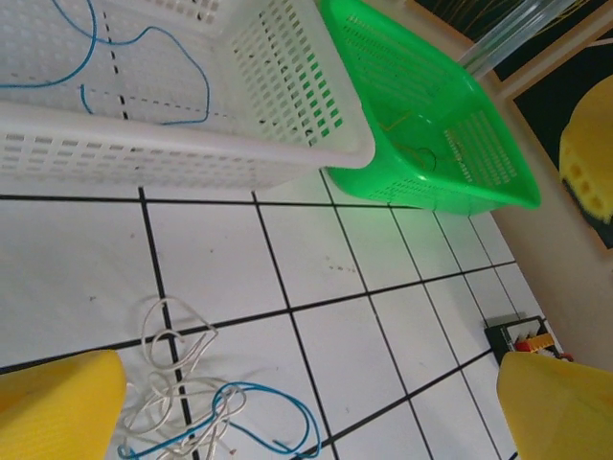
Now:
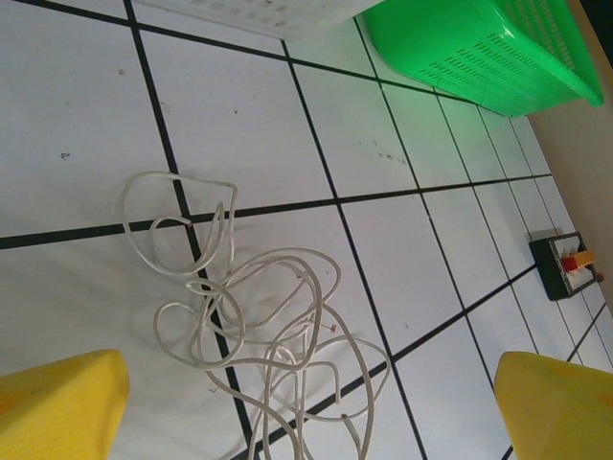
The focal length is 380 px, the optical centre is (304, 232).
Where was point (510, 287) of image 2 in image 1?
[460, 372]
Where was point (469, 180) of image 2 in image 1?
[420, 278]
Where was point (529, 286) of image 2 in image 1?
[481, 370]
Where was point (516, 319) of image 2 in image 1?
[465, 402]
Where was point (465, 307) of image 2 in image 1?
[408, 392]
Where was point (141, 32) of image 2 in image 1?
[147, 204]
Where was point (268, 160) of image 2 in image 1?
[234, 284]
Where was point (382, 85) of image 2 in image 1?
[337, 209]
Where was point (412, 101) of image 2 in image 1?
[365, 217]
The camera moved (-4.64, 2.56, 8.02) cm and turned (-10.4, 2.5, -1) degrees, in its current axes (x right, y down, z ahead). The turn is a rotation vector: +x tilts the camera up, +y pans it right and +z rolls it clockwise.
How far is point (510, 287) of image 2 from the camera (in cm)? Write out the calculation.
In image 1: (460, 372)
Lens distortion: small
Corrected for the turn = (460, 372) rotated by (10.4, -2.5, 1) degrees = (432, 299)
Shift in x = 432 - 510 = -78 px
Pixels from centre = 432 - 304 = 128 px
Depth = (focal length × move right - pixels from centre × move ahead) / shift = (380 × (-4.64) - 128 × 8.02) / (-78) = (-1763.2 - 1026.56) / (-78) = -2789.76 / (-78) = 35.8 cm
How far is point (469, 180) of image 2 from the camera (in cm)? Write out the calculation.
In image 1: (420, 278)
Lens distortion: small
Corrected for the turn = (420, 278) rotated by (10.4, -2.5, 1) degrees = (401, 210)
Shift in x = 401 - 469 = -68 px
Pixels from centre = 401 - 304 = 97 px
Depth = (focal length × move right - pixels from centre × move ahead) / shift = (380 × (-4.64) - 97 × 8.02) / (-68) = (-1763.2 - 777.94) / (-68) = -2541.14 / (-68) = 37.4 cm
